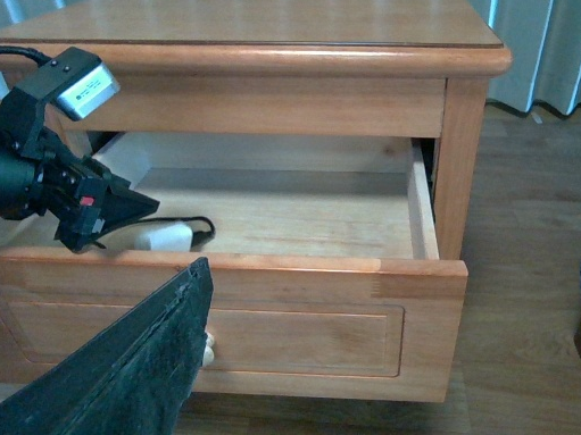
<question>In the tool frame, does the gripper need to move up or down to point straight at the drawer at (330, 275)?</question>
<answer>You'd move down.</answer>
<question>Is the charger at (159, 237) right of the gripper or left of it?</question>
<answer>I'd say left.</answer>
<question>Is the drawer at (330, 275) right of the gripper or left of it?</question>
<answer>I'd say left.</answer>
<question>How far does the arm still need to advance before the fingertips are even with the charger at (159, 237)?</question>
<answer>Approx. 27.1 cm.</answer>
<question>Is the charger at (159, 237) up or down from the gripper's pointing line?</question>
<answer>It's down.</answer>
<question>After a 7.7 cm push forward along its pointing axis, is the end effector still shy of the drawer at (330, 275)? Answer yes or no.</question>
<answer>yes</answer>
